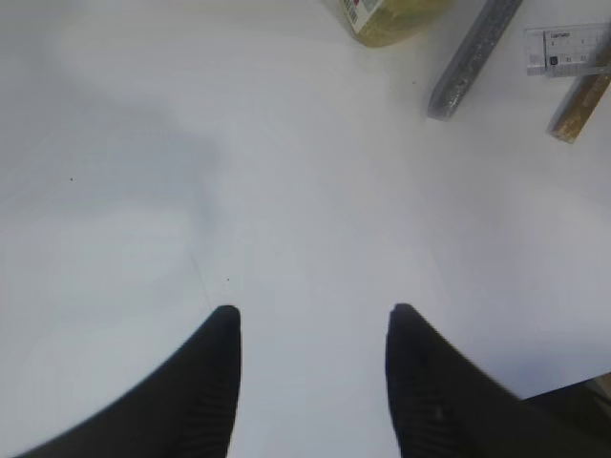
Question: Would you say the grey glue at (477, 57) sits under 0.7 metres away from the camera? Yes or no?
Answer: Yes.

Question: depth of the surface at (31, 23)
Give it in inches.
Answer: 11.1 inches.

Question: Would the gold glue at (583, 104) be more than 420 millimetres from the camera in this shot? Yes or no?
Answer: No.

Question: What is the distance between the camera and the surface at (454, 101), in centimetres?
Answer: Looks like 30.0 centimetres.

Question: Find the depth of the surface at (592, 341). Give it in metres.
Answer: 0.330 metres from the camera.

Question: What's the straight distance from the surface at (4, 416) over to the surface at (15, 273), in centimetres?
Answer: ~9.1 centimetres

